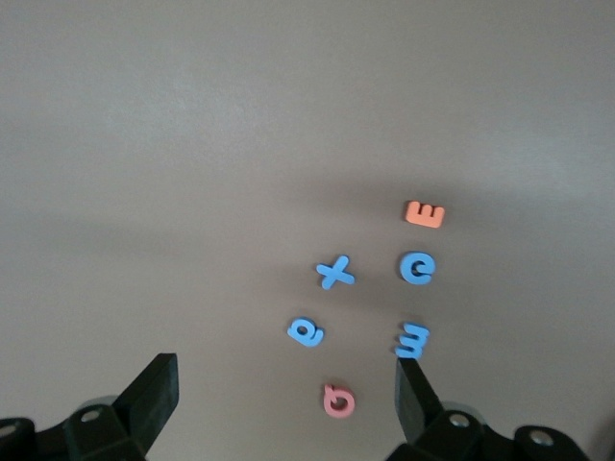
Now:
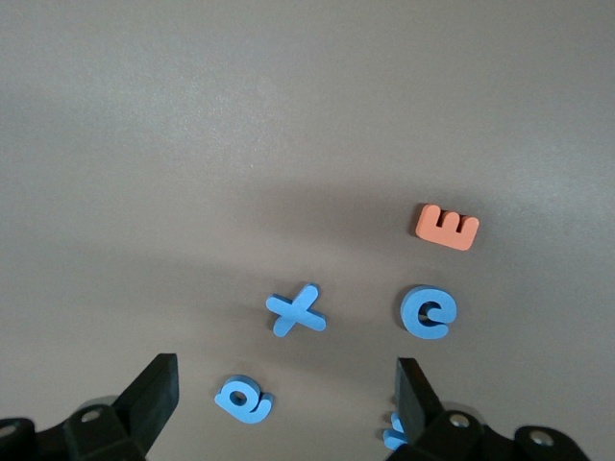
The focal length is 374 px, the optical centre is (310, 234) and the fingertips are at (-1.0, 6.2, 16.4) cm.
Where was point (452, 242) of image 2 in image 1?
[428, 223]
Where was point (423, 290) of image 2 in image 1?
[413, 254]
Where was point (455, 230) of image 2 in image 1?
[430, 216]
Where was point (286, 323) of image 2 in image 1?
[330, 281]
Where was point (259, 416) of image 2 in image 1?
[316, 341]
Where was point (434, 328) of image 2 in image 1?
[422, 278]
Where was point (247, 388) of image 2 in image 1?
[307, 323]
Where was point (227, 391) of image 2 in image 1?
[295, 326]
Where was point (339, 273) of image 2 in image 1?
[360, 246]
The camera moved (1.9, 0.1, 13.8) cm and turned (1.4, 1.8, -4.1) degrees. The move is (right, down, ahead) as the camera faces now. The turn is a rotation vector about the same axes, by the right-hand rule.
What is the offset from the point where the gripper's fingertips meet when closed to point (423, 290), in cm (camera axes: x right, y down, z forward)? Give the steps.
Match in image 1: (413, 254)
Lens distortion: small
With the camera's turn undone = (413, 254) rotated by (-1.4, -1.8, 4.1) degrees = (399, 270)
Parallax in x = 399 - 423 = -24 px
Pixels from centre = 399 - 310 = 89 px
Depth = (focal length · move right - pixels from centre · move ahead) / parallax = (374 · 1.9 - 89 · 13.8) / (-24) = (710.6 - 1228.2) / (-24) = -517.6 / (-24) = 21.6 cm
Right of the camera = (x - centre x) · depth / focal length = (423 - 310) · 21.6 / 374 = 6.5 cm
Down from the camera = (y - centre y) · depth / focal length = (290 - 234) · 21.6 / 374 = 3.2 cm
Offset = (right, down, depth) - fingertips = (6.5, 3.2, 21.6) - (-1.0, 6.2, 16.4) = (7.5, -3.0, 5.2) cm
Between the fingers? no
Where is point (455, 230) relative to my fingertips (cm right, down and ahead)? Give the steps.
Match in image 1: (430, 216)
Lens distortion: small
With the camera's turn undone = (430, 216) rotated by (-1.4, -1.8, 4.1) degrees = (418, 233)
Parallax in x = 418 - 455 = -37 px
Pixels from centre = 418 - 310 = 108 px
Depth = (focal length · move right - pixels from centre · move ahead) / parallax = (374 · 1.9 - 108 · 13.8) / (-37) = (710.6 - 1490.4) / (-37) = -779.8 / (-37) = 21.1 cm
Right of the camera = (x - centre x) · depth / focal length = (455 - 310) · 21.1 / 374 = 8.2 cm
Down from the camera = (y - centre y) · depth / focal length = (230 - 234) · 21.1 / 374 = -0.2 cm
Offset = (right, down, depth) - fingertips = (8.2, -0.2, 21.1) - (-1.0, 6.2, 16.4) = (9.2, -6.4, 4.7) cm
Between the fingers? no
